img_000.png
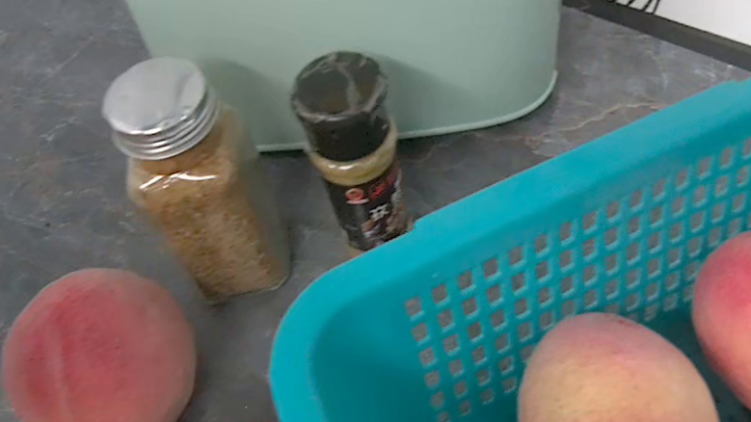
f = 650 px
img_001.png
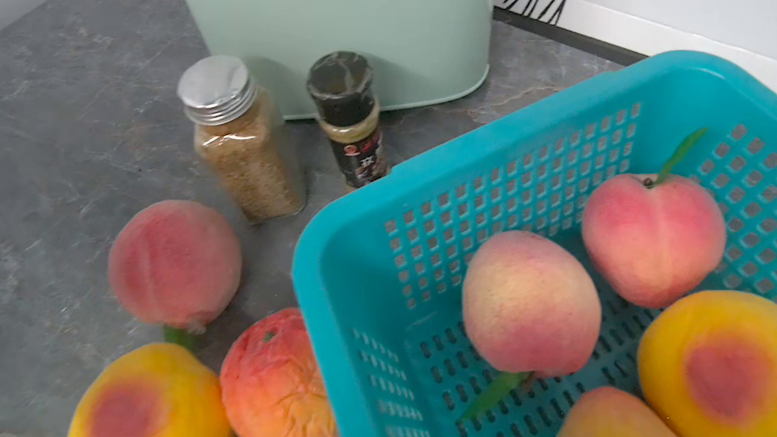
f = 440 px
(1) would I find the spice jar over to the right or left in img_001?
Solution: left
